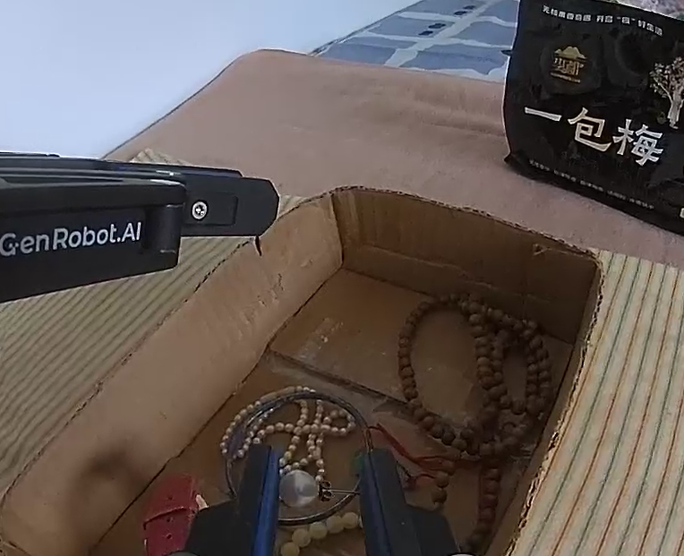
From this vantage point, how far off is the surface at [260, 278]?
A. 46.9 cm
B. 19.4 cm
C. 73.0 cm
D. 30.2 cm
D
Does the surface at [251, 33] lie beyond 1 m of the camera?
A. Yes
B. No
B
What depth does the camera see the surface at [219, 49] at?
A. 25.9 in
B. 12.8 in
A
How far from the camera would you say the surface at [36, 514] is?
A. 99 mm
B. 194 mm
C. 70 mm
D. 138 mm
B
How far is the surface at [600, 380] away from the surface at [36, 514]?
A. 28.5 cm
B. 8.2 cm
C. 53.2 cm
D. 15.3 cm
A
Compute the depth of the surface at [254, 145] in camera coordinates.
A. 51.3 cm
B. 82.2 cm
A
